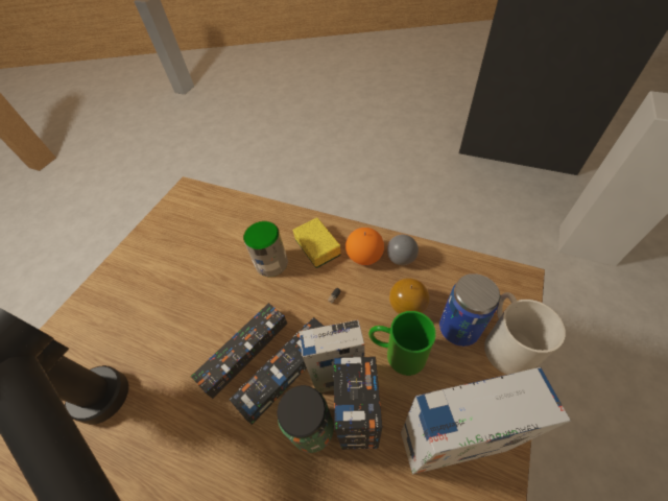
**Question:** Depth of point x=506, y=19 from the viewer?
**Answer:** approx. 158.7 cm

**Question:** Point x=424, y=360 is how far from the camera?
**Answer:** approx. 59.6 cm

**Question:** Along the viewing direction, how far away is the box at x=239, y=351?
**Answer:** approx. 65.0 cm

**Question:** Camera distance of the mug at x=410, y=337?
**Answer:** approx. 66.9 cm

